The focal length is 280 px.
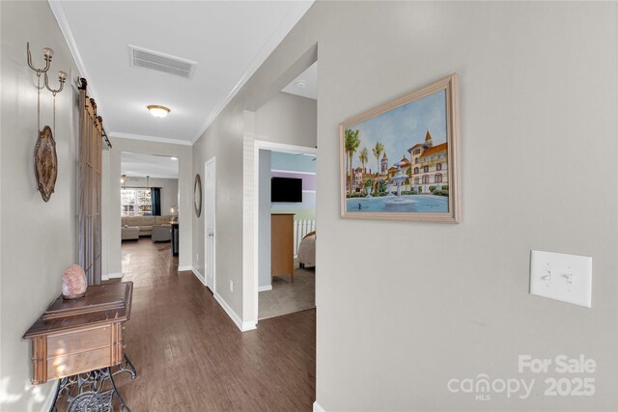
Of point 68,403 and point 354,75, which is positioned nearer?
point 354,75

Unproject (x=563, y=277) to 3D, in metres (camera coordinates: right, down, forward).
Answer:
(0.66, 0.18, 0.73)

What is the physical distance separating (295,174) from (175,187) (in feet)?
28.7

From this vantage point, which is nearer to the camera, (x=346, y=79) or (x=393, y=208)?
(x=393, y=208)

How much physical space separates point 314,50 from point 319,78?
0.23 metres

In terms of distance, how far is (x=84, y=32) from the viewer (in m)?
2.14

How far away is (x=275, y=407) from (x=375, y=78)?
2097 millimetres

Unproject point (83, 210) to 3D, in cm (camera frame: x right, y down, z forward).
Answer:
(-182, 4, 229)

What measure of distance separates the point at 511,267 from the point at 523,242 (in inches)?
3.3

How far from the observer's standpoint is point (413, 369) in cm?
115

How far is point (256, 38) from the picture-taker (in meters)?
2.23

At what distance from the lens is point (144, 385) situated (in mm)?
2123

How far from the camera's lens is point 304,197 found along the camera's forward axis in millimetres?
6555

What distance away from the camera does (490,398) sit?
0.89 m

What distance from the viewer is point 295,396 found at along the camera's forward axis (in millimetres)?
2016

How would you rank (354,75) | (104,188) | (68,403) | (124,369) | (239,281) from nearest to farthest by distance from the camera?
(354,75) < (68,403) < (124,369) < (239,281) < (104,188)

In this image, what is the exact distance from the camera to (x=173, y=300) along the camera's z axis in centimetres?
398

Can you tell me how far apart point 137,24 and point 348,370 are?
271 centimetres

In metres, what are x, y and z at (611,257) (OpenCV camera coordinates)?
(0.70, 0.12, 0.65)

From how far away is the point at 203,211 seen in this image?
4.89 metres

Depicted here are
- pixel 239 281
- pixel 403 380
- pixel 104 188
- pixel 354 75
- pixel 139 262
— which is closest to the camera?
pixel 403 380

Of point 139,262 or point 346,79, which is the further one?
point 139,262

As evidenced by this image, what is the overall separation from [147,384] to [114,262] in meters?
3.80
